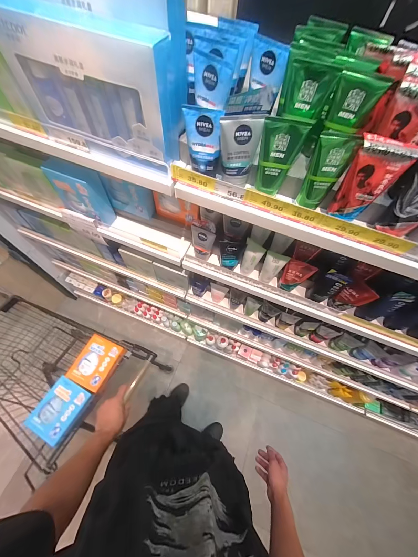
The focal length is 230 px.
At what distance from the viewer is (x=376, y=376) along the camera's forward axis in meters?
0.949

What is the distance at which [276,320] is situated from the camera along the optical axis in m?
0.934

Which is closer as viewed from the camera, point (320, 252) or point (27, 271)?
point (320, 252)

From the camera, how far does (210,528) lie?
291 mm

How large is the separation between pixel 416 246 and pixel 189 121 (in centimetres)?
43.0

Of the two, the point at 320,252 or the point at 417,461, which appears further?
the point at 417,461

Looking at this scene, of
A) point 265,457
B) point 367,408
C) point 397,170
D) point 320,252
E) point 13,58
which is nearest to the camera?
point 397,170

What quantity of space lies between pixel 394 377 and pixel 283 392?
2.732ft

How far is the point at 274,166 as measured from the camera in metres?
0.378

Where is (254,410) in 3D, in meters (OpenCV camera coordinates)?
(0.299, 0.856, 1.467)

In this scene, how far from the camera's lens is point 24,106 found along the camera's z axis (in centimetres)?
45.7

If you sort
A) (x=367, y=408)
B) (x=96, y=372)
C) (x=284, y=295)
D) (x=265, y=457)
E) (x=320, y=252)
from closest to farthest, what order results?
(x=320, y=252) < (x=284, y=295) < (x=265, y=457) < (x=96, y=372) < (x=367, y=408)

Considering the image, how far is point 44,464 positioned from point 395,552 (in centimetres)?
176.4

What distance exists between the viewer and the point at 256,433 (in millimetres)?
1426

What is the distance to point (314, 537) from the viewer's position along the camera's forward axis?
123.1cm

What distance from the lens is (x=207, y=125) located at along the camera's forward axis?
0.365 m

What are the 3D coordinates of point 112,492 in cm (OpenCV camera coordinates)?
(-15.5, 34.3, 36.2)

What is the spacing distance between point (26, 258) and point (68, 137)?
40.94 inches

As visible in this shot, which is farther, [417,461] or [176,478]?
[417,461]

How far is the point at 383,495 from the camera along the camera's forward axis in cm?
125.4

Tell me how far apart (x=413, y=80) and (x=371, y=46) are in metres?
0.125

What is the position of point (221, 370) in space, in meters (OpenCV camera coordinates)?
(0.087, 0.639, 1.570)

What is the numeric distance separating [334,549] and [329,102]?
198.6 cm
